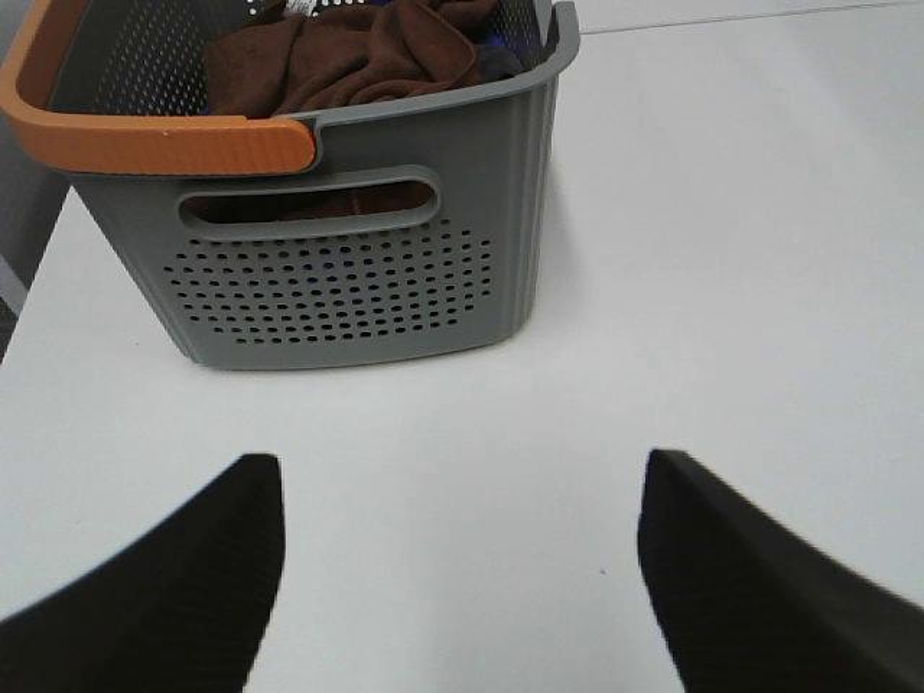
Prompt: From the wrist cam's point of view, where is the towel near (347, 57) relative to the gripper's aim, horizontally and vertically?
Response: left 69 millimeters and up 64 millimeters

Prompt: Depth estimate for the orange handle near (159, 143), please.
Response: about 301 millimeters

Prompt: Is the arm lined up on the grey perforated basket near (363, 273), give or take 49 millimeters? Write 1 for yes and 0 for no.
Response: 0

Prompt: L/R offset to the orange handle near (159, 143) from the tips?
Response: left 122 millimeters

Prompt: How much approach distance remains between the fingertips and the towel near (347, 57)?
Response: about 411 millimeters

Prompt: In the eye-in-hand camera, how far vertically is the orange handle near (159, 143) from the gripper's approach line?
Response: up 33 millimeters

